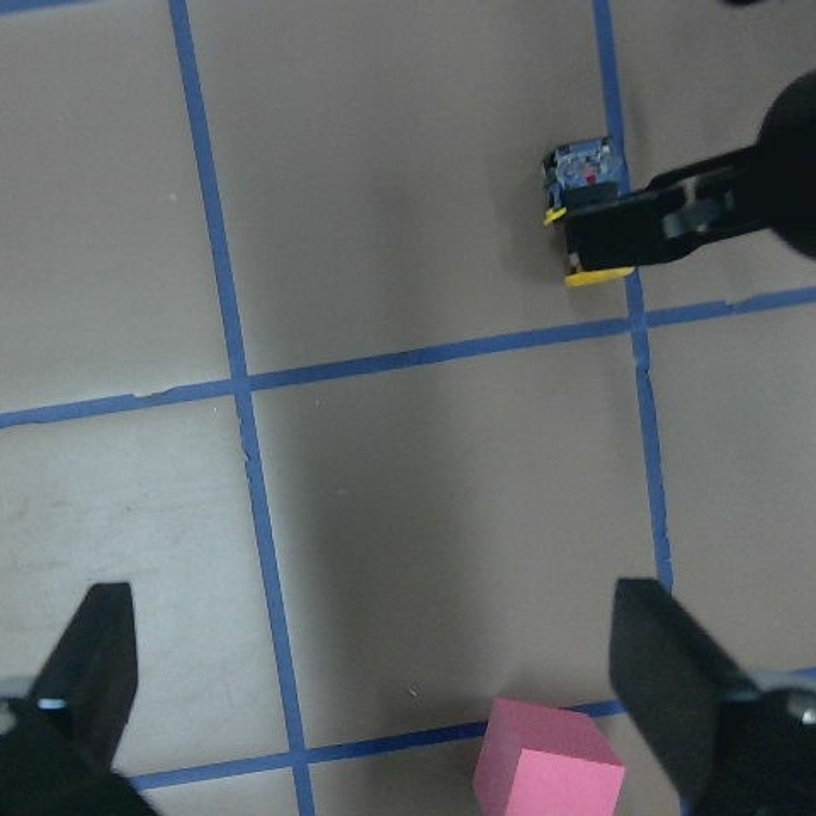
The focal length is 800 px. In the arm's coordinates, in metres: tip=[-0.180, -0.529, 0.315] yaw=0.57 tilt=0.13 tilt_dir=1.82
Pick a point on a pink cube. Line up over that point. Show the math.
Pink cube: pixel (548, 764)
Going straight down, the gripper lands at: (324, 428)
Error right in the image: about 0.119 m
Error up in the image: about -0.181 m
Image right, in the arm's axes = (cos(yaw), sin(yaw)) = (cos(0.57), sin(0.57)) = (0.842, 0.540)
Image up, in the arm's axes = (-sin(yaw), cos(yaw)) = (-0.540, 0.842)
Move = error right * image right + error up * image up = 0.119 * (0.842, 0.540) + (-0.181) * (-0.540, 0.842) = (0.198, -0.088) m
New position = tip + move = (-0.180, -0.529) + (0.198, -0.088) = (0.018, -0.617) m
Length of the move = sqrt(0.198^2 + (-0.088)^2) = 0.217 m
Lined up before moving (within 0.02 m)? 0.217 >= 0.02, so no
